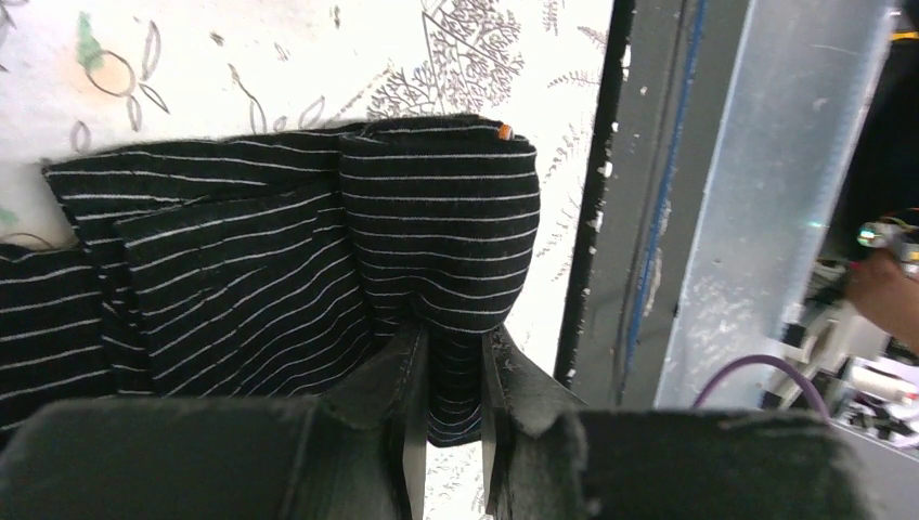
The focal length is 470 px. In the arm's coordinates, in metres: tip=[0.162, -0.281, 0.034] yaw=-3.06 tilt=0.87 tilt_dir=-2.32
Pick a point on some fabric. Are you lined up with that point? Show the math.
Fabric: at (269, 243)
Where the gripper would land if lowered vertically: (408, 299)
Gap right in the image ≈ -0.048 m
Gap up in the image ≈ 0.033 m
Image right, in the arm's axes = (cos(yaw), sin(yaw)) = (cos(-3.06), sin(-3.06)) = (-0.997, -0.082)
Image up, in the arm's axes = (-sin(yaw), cos(yaw)) = (0.082, -0.997)
Move = gap right × image right + gap up × image up = -0.048 × (-0.997, -0.082) + 0.033 × (0.082, -0.997) = (0.051, -0.029) m
Target = tip + move = (0.162, -0.281) + (0.051, -0.029) = (0.213, -0.310) m
Length of the move = √(0.051² + (-0.029)²) = 0.059 m
Lined up (within 0.02 m)? 0.059 ≥ 0.02, so no
